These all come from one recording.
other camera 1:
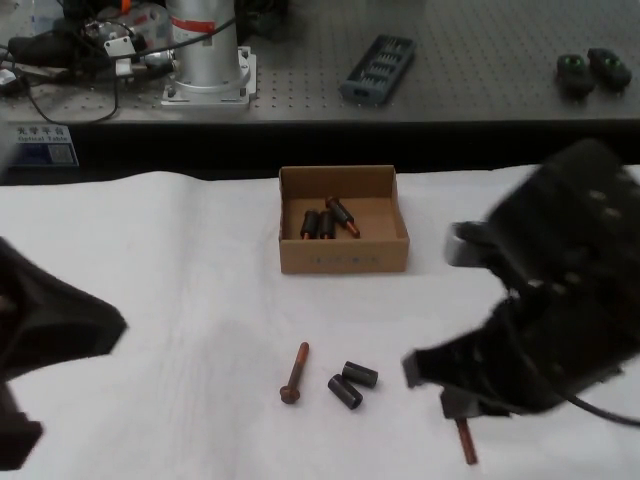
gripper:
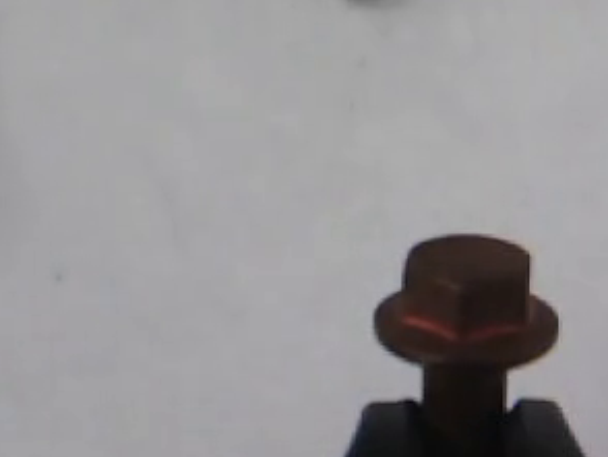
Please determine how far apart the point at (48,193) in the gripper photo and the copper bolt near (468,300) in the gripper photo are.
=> about 19.9cm
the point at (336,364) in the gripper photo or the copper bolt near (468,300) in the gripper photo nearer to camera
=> the copper bolt near (468,300) in the gripper photo
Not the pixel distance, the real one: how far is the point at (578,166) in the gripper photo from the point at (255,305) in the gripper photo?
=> about 8.7cm
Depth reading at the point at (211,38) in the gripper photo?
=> about 25.4cm
